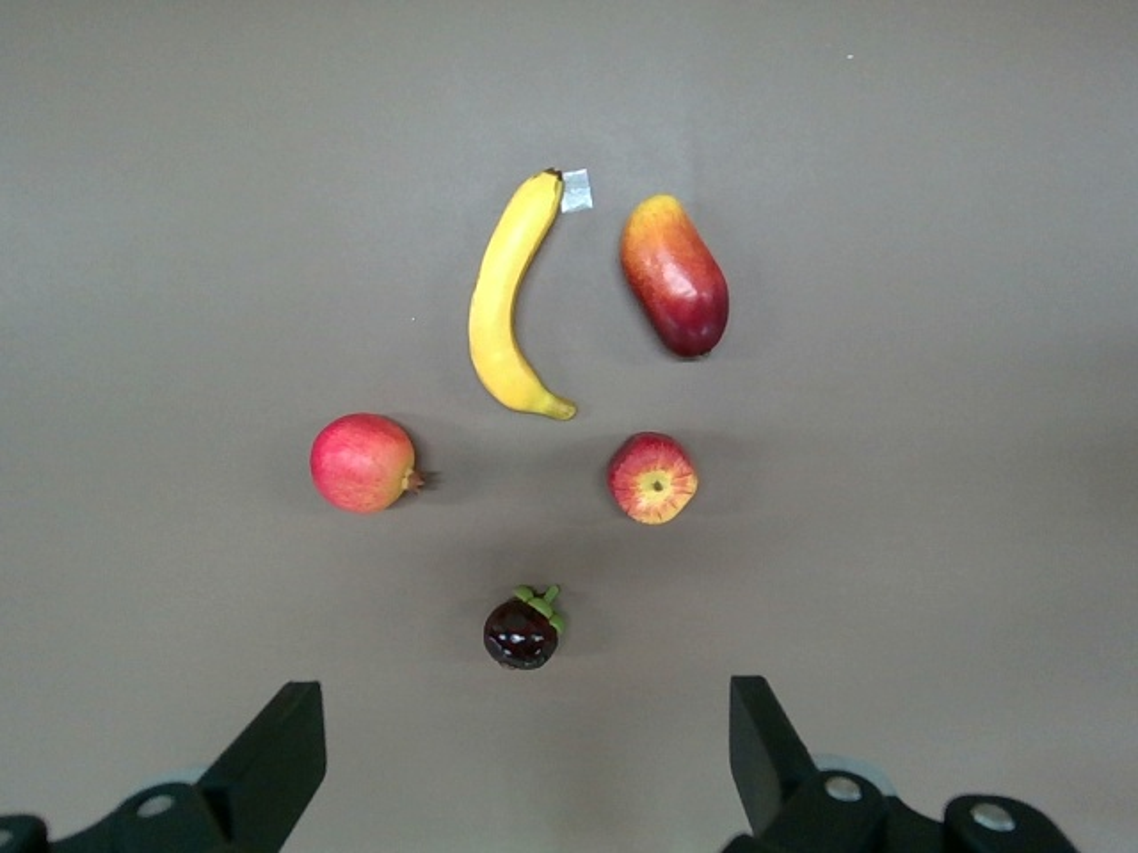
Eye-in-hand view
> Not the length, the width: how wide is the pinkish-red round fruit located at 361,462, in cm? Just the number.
7.7
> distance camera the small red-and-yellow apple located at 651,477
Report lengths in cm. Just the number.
51.3
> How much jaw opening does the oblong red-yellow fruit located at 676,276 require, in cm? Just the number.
6.2
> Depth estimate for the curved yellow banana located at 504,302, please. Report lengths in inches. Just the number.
20.3
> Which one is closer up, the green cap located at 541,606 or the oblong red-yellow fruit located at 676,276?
oblong red-yellow fruit
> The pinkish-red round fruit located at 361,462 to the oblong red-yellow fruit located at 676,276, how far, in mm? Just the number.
267
